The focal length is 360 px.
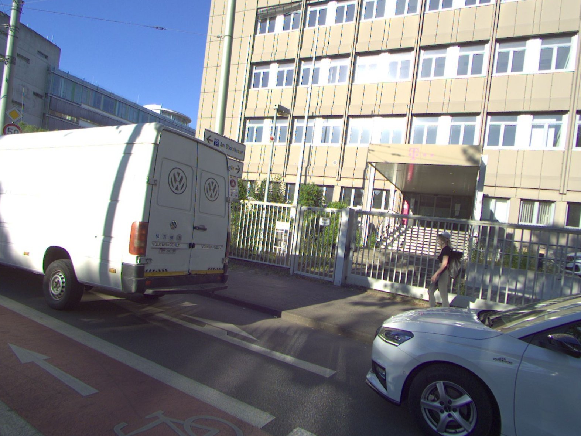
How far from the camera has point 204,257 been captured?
5439mm

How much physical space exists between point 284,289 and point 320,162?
70.6 feet

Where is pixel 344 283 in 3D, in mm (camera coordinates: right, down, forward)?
(1411, 1667, 9608)

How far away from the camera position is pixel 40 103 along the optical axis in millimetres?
58990

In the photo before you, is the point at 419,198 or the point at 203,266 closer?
the point at 203,266

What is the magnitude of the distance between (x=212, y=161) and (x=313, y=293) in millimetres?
4177

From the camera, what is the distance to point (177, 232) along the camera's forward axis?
194 inches

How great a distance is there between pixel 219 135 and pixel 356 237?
476 centimetres

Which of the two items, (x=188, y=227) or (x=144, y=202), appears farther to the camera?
(x=188, y=227)

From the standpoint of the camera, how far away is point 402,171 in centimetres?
1840

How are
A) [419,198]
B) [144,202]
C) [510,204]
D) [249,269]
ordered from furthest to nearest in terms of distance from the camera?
[419,198], [510,204], [249,269], [144,202]

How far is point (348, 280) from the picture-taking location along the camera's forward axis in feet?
31.5

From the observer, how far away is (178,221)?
4933 mm

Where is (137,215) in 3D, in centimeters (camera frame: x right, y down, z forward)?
(-187, -3, 445)

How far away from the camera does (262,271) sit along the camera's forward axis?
10.5 metres

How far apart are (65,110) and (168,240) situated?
7012 cm

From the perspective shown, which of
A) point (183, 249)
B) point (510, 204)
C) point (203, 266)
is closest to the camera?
point (183, 249)

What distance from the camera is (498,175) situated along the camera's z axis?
2345 centimetres

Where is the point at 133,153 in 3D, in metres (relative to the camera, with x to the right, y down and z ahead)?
(-2.01, -0.78, 4.67)

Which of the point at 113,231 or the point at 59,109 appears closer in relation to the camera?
the point at 113,231

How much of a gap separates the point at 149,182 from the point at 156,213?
0.38 metres

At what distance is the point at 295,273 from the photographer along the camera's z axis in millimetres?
10403

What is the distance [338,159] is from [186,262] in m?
24.0
